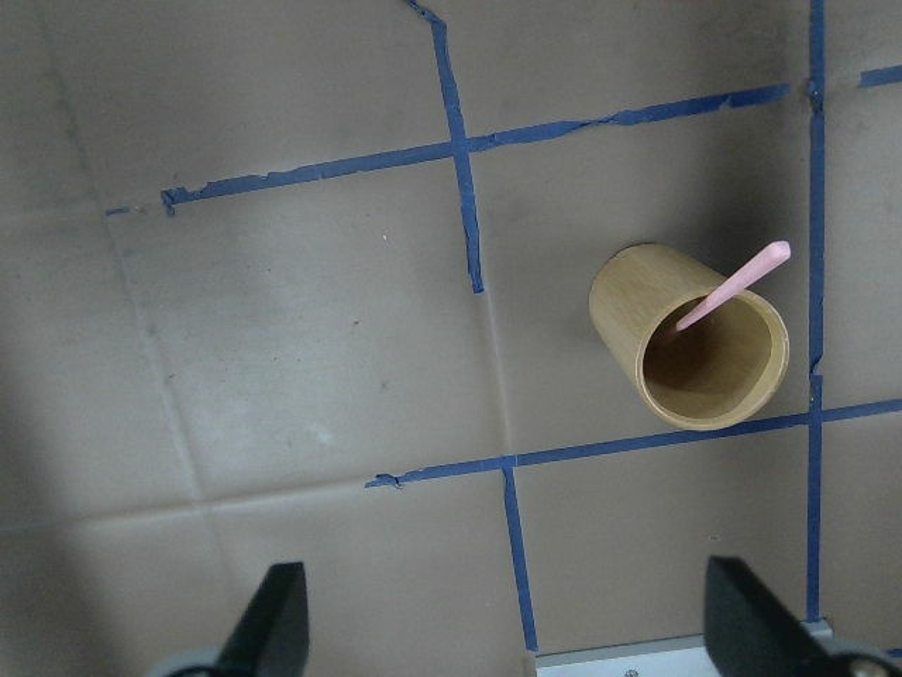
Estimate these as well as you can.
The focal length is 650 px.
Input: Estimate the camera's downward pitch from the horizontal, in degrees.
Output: 72
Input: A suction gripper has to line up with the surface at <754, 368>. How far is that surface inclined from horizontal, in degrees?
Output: 88
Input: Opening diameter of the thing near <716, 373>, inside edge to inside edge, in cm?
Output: 7.4
